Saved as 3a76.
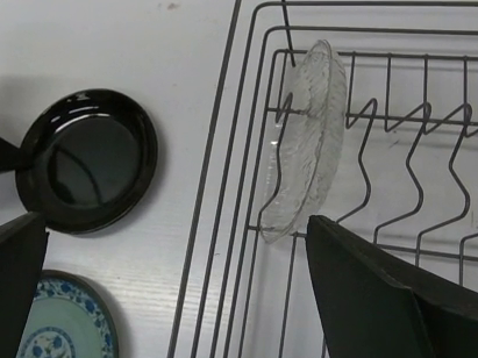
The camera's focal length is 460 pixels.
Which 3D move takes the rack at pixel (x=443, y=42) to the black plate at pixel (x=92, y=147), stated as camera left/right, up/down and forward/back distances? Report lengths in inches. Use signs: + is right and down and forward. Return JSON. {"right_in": -13.0, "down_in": 3.7, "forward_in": 1.9}
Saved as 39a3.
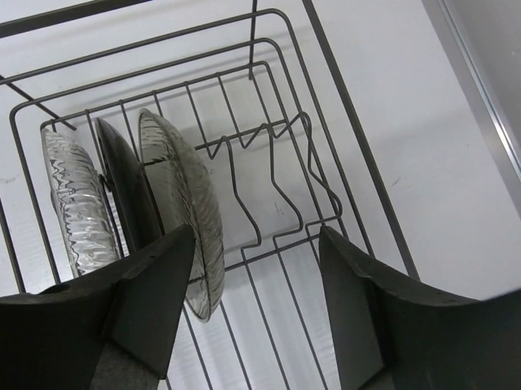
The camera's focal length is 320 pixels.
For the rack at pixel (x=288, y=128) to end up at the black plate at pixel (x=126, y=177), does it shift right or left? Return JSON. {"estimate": "left"}
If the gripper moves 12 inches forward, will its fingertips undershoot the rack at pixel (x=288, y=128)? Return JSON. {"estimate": false}
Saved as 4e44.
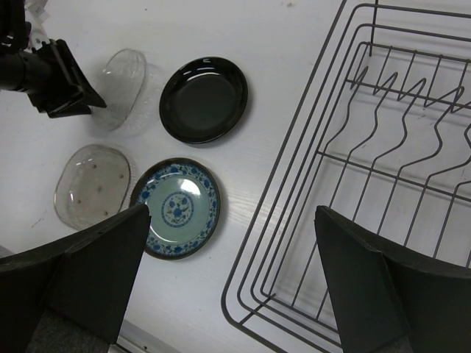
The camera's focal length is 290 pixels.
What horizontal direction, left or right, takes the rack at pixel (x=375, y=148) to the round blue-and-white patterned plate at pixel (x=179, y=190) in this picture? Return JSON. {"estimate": "left"}
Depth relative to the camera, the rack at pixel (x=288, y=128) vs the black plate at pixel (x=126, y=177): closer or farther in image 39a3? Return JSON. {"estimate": "farther"}
